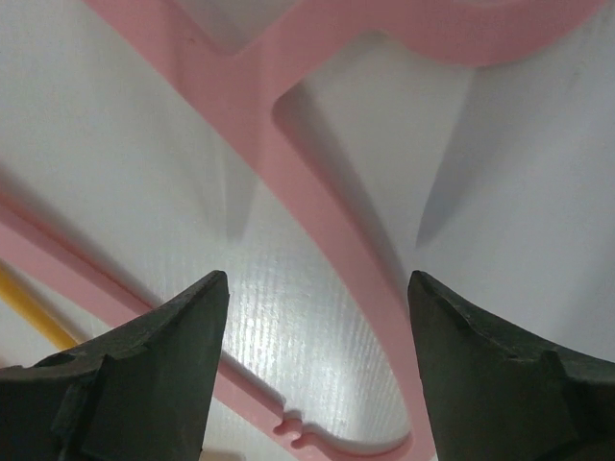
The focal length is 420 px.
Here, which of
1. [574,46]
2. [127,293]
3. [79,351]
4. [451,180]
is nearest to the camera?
[79,351]

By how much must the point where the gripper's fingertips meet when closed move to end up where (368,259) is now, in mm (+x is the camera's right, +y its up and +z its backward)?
(19, 6, -8)

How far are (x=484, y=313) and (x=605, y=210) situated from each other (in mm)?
82

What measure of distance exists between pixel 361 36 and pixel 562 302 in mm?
135

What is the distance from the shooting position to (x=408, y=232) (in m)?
0.15

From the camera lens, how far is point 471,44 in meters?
0.12

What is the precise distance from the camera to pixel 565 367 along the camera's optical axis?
65 mm

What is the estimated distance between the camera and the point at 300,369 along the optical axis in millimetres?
197

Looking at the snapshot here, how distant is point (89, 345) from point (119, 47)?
3.35 inches

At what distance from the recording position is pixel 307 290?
0.17 meters

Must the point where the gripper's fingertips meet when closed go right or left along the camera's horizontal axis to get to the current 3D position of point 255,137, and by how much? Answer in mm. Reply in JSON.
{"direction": "left", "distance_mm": 21}

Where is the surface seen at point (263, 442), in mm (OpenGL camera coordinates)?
(-24, -119, -233)

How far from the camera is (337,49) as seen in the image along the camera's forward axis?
0.389ft

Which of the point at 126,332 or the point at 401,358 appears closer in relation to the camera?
the point at 126,332

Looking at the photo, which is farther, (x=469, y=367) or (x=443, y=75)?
(x=443, y=75)

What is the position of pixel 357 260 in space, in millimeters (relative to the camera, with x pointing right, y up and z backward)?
(20, -12, -159)

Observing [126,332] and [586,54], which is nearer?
[126,332]

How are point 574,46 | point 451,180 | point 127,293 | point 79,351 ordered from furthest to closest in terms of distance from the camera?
1. point 127,293
2. point 451,180
3. point 574,46
4. point 79,351

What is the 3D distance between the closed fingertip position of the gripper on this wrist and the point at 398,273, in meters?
0.03

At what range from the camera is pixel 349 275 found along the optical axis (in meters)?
0.16

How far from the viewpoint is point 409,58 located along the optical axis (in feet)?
0.39

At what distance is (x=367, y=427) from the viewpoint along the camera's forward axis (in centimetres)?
22.2

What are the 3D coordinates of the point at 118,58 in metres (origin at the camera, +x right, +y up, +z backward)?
(-0.055, 0.051, -0.123)

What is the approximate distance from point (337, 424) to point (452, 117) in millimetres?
170

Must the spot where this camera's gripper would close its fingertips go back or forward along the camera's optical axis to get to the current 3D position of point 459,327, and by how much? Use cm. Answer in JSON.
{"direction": "back", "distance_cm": 5.6}

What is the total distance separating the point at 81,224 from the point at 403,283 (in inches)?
4.92

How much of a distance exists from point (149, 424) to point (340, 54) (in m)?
0.10
